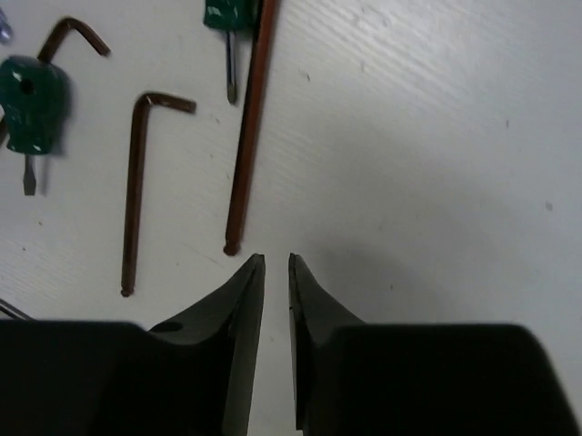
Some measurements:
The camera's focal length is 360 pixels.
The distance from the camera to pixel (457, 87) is 18.6 centimeters.
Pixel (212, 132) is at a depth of 22.4 centimeters.
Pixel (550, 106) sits 17.9 centimeters from the camera.
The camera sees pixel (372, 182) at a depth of 21.2 centimeters.
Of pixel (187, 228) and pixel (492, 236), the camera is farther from pixel (187, 228).
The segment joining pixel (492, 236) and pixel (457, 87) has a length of 8.7 centimeters.
